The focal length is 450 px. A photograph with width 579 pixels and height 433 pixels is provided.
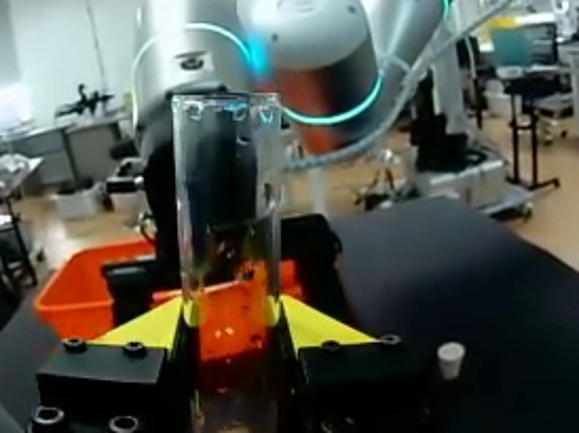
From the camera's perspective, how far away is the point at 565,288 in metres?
0.417

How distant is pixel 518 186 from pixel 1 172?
2.621 meters

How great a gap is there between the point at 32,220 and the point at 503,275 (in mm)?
4019

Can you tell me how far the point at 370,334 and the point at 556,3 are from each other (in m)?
5.114

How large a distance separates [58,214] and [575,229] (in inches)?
155.07

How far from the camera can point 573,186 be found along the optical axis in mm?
2370

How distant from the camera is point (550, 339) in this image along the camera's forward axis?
0.356 metres

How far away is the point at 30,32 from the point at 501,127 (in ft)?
17.621

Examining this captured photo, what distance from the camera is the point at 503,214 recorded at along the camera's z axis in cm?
227.3

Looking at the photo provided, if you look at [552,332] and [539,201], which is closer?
[552,332]

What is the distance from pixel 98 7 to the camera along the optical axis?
14.716 feet

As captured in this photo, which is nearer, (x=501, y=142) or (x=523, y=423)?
(x=523, y=423)

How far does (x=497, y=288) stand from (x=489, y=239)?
0.120 m

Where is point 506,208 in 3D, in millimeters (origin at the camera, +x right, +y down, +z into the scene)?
(1135, -1, 2166)

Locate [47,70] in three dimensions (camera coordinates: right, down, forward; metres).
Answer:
(-2.919, -1.696, 4.653)

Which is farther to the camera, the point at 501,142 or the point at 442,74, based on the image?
the point at 501,142

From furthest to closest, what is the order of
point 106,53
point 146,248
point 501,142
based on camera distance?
point 106,53, point 501,142, point 146,248

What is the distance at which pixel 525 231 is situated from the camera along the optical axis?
2058mm

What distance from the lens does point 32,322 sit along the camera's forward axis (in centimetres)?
52.0

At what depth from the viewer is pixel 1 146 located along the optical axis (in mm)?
4577

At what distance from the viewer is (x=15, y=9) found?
4.323 meters

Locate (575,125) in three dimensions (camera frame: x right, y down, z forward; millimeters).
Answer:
(2507, -644, 3268)

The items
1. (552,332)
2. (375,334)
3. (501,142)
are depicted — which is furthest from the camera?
(501,142)
